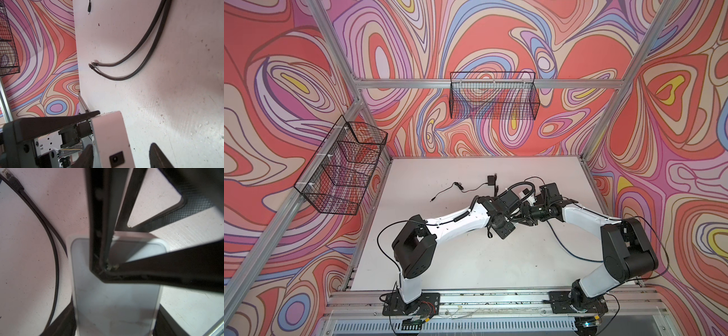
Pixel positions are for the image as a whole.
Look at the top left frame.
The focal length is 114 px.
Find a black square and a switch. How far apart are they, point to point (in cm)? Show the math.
Black square: pixel (116, 159), depth ≈ 7.9 cm
Switch: pixel (111, 134), depth ≈ 8.2 cm
Offset across the image ≈ 1.5 cm
Depth offset = 8.2 − 7.9 = 0.3 cm
Straight-line distance = √(offset across the image² + depth offset²) = √(1.5² + 0.3²) = 1.5 cm
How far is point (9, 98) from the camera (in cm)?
60.5
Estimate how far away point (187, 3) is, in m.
0.127
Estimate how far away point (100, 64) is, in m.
0.357
